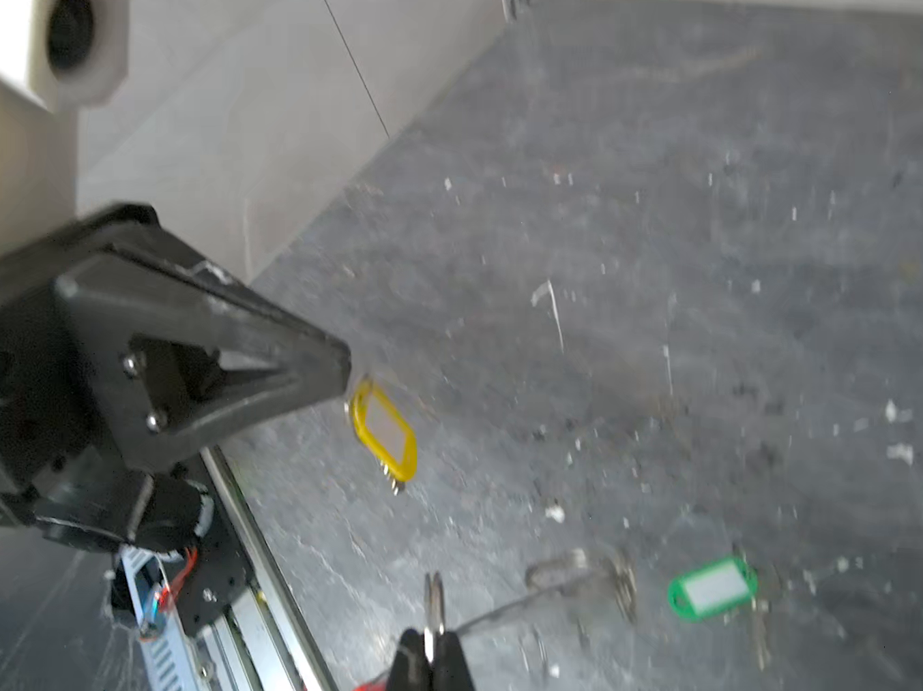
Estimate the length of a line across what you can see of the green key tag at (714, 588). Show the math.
Real span ≈ 4.9 cm
Endpoints: (671, 606), (753, 572)
Span in pixels = √((753 - 671)² + (606 - 572)²) = 89 px
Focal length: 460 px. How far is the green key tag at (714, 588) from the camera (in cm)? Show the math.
Depth = focal length · real span / span in pixels = 460 · 4.9 / 89 = 25.3 cm
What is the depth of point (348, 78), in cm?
63.7
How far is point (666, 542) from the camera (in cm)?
28.9
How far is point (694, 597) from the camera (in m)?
0.27
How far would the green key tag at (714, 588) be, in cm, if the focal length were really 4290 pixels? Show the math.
Depth = focal length · real span / span in pixels = 4290 · 4.9 / 89 = 236.2 cm
